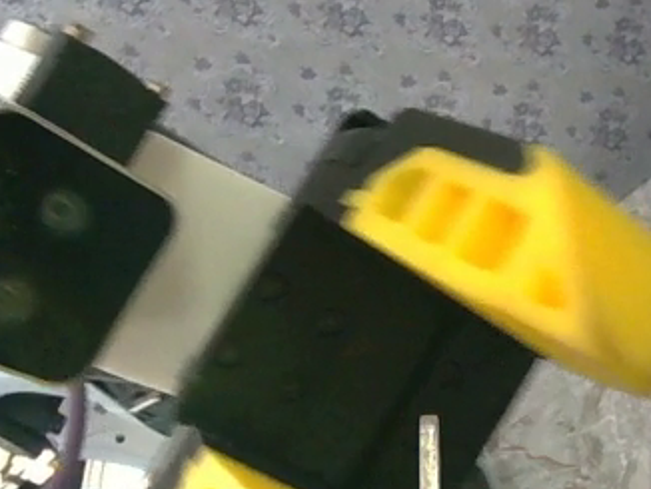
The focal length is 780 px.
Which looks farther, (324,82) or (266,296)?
(324,82)

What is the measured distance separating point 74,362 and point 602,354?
10.6 cm

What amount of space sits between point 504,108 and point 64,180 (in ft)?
2.012

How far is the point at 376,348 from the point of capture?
17.0cm

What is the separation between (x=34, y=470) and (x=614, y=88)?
1.070 metres

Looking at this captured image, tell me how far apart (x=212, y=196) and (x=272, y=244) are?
0.017 metres

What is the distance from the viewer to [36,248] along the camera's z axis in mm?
149

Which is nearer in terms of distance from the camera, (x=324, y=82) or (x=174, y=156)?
(x=174, y=156)

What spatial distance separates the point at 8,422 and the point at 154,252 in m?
0.366

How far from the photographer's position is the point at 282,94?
0.684m

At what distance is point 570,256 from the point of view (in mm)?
104

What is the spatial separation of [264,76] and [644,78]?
0.352 meters

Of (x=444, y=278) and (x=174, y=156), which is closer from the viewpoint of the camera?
(x=444, y=278)

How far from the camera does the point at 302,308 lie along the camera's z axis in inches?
6.51

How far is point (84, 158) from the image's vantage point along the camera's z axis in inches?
5.85

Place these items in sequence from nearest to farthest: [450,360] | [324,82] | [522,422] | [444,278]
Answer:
[444,278], [450,360], [522,422], [324,82]

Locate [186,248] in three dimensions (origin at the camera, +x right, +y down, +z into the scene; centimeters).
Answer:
(-3.0, 0.1, 17.4)

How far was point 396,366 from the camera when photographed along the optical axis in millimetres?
171

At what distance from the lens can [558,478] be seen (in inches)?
22.52

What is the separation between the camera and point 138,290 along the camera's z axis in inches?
6.37

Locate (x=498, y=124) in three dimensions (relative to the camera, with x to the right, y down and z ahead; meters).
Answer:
(0.162, -0.112, 0.720)

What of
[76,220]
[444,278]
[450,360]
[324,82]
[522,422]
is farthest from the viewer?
[324,82]

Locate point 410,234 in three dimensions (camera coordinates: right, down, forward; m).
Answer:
(0.014, -0.002, 0.130)
